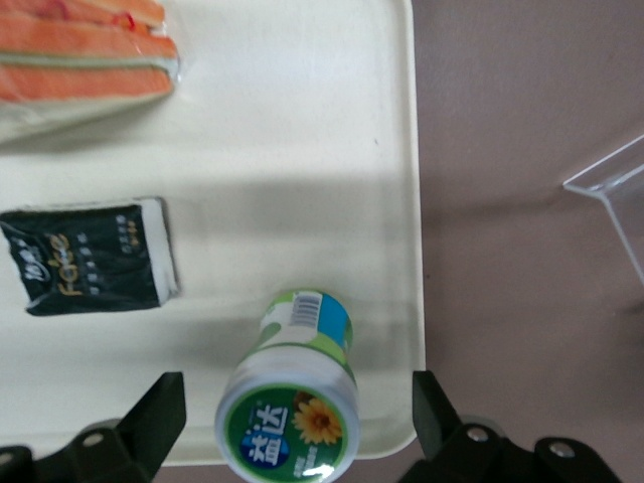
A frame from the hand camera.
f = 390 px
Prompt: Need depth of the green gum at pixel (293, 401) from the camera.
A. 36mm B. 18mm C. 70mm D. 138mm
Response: D. 138mm

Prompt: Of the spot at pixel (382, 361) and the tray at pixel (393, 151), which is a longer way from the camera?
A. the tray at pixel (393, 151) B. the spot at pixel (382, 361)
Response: B. the spot at pixel (382, 361)

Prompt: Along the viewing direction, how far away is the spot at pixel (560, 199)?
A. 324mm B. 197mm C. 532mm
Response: B. 197mm

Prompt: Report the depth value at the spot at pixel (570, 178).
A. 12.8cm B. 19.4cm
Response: B. 19.4cm

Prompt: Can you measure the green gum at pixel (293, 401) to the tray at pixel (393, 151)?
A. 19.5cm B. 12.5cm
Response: B. 12.5cm

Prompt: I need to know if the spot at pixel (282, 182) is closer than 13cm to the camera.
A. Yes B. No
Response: B. No

